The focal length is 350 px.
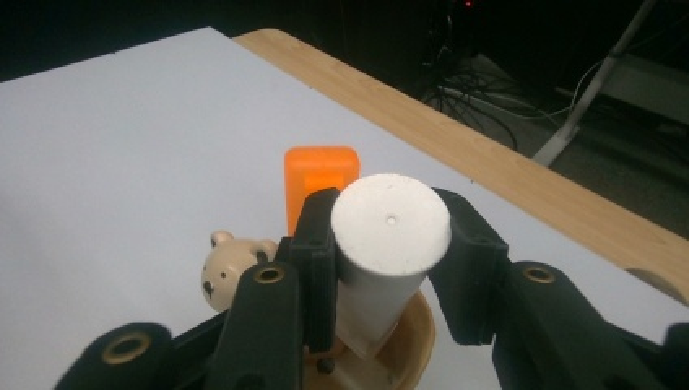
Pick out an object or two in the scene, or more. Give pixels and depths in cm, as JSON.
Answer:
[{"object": "orange marker", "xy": [320, 181], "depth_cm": 11.7}, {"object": "white marker", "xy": [387, 244], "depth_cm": 7.1}]

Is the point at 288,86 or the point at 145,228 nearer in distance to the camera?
the point at 145,228

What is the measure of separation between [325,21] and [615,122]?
139.6cm

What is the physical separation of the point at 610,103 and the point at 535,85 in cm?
42.3

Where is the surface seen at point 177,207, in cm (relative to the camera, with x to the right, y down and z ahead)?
(-12.2, 0.9, 25.7)

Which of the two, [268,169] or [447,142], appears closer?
[268,169]

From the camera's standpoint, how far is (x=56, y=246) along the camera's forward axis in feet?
0.74

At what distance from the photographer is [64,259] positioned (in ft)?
0.72

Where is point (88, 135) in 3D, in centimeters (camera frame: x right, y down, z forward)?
(-22.2, -5.1, 30.3)

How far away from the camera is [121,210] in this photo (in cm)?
25.1

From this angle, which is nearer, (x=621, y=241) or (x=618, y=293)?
(x=618, y=293)

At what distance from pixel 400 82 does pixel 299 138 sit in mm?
1285

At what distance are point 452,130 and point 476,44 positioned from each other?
170.1cm

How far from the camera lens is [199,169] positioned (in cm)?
28.6

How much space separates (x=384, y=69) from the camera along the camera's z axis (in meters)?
1.42

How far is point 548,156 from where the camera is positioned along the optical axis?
4.527ft

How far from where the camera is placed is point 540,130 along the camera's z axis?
1.57 m

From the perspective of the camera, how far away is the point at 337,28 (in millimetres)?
1323
